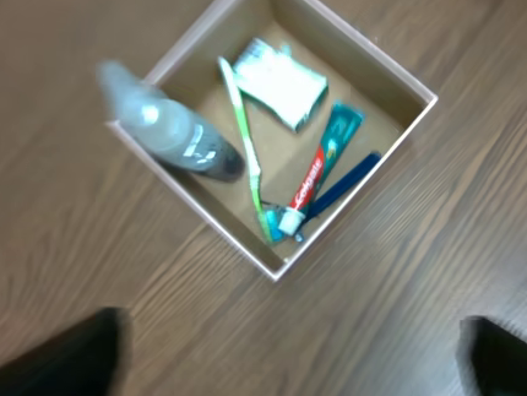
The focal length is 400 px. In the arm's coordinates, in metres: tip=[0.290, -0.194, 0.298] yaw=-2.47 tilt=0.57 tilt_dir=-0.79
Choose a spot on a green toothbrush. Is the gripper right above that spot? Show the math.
Green toothbrush: pixel (255, 171)
Spot straight below the gripper: (312, 257)
Offset right in the picture ≈ -0.057 m
Offset up in the picture ≈ 0.085 m
Picture right, in the arm's axes = (cos(yaw), sin(yaw)) = (cos(-2.47), sin(-2.47)) = (-0.783, -0.622)
Picture up, in the arm's axes = (-sin(yaw), cos(yaw)) = (0.622, -0.783)
Move = offset right · picture right + offset up · picture up = -0.057 · (-0.783, -0.622) + 0.085 · (0.622, -0.783) = (0.098, -0.031) m
Goal = tip + move = (0.290, -0.194) + (0.098, -0.031) = (0.388, -0.225) m
Length of the move = √(0.098² + (-0.031)²) = 0.103 m
Lined up (within 0.02 m)? 0.103 ≥ 0.02, so no
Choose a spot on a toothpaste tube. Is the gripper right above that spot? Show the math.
Toothpaste tube: pixel (345, 121)
Spot straight below the gripper: (312, 257)
Offset right in the picture ≈ 0.032 m
Offset up in the picture ≈ 0.135 m
Picture right, in the arm's axes = (cos(yaw), sin(yaw)) = (cos(-2.47), sin(-2.47)) = (-0.783, -0.622)
Picture up, in the arm's axes = (-sin(yaw), cos(yaw)) = (0.622, -0.783)
Move = offset right · picture right + offset up · picture up = 0.032 · (-0.783, -0.622) + 0.135 · (0.622, -0.783) = (0.059, -0.126) m
Goal = tip + move = (0.290, -0.194) + (0.059, -0.126) = (0.349, -0.320) m
Length of the move = √(0.059² + (-0.126)²) = 0.139 m
Lined up (within 0.02 m)? 0.139 ≥ 0.02, so no
